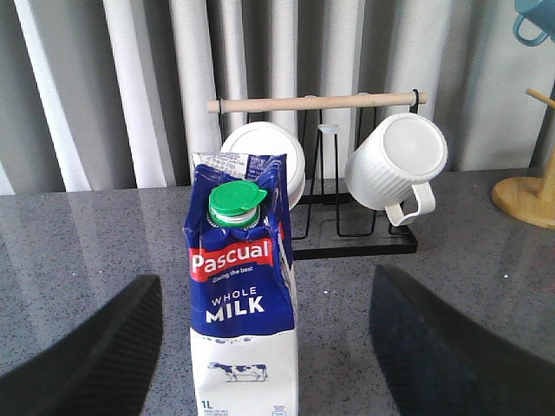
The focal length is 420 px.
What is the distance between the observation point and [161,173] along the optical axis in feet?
2.127

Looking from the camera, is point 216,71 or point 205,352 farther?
point 216,71

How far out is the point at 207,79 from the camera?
0.578 meters

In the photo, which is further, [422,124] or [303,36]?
[303,36]

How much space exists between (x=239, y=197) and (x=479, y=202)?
48.5 centimetres

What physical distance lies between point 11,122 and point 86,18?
188 mm

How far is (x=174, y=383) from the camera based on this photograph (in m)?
0.360

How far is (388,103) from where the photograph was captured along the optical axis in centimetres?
47.7

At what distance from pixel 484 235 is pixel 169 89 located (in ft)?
1.543

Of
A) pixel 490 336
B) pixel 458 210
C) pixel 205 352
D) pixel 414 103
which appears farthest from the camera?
pixel 458 210

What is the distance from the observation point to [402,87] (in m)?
0.628

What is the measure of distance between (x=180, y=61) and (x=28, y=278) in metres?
0.323

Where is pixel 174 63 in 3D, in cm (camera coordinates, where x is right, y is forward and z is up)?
(-14.7, 60.7, 17.8)

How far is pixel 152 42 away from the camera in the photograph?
1.875 feet

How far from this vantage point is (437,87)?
63.6 cm

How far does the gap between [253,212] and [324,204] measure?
0.370 metres

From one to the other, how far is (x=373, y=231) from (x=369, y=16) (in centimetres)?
29.4

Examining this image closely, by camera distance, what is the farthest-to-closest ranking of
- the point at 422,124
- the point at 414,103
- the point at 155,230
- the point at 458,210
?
the point at 458,210 → the point at 155,230 → the point at 414,103 → the point at 422,124

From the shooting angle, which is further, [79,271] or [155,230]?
[155,230]

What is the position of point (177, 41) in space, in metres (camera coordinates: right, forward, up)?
(-0.132, 0.559, 0.194)

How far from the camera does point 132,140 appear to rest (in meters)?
0.621

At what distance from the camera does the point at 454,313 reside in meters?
0.087

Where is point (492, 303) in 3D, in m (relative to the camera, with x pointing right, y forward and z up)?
(0.220, 0.438, -0.117)
